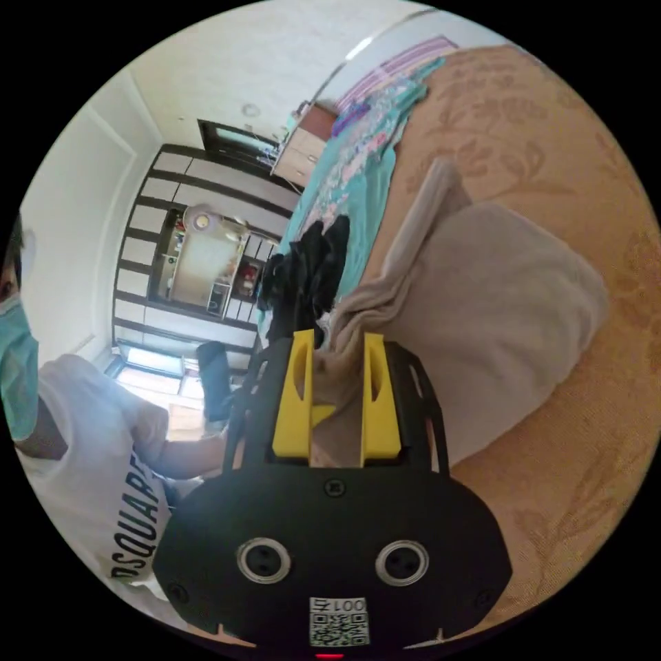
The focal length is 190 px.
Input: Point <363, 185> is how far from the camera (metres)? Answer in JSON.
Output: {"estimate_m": 0.58}
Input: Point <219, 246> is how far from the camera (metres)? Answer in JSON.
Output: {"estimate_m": 3.28}
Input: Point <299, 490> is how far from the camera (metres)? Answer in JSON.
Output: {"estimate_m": 0.04}
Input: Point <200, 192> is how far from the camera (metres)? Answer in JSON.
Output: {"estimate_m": 2.59}
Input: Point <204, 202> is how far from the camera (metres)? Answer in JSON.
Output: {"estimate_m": 2.71}
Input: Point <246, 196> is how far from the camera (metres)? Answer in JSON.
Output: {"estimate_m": 3.01}
